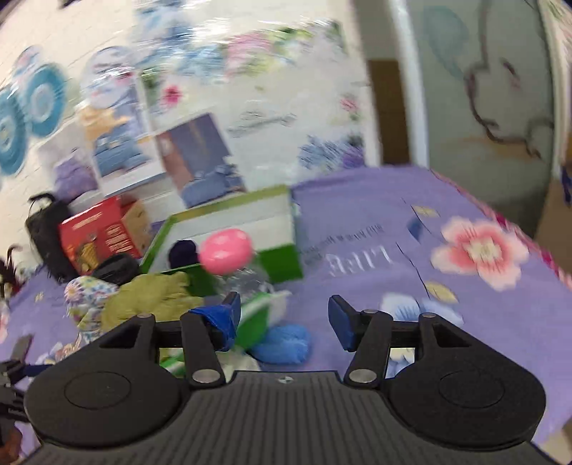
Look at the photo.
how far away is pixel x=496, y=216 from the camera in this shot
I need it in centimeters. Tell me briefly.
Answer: The camera is separated from pixel x=496, y=216 by 37.6cm.
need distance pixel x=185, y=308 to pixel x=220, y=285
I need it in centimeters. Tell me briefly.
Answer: In the real scene, pixel x=185, y=308 and pixel x=220, y=285 are separated by 5.5cm, point to point.
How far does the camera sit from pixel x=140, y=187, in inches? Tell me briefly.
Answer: The distance between the lens and pixel x=140, y=187 is 23.9in.
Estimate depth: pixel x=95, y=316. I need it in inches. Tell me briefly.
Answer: Pixel x=95, y=316 lies at roughly 10.5in from the camera.
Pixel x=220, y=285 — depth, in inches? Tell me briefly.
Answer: Measured from the camera, pixel x=220, y=285 is 12.0in away.
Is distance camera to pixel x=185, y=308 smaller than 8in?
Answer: Nope.
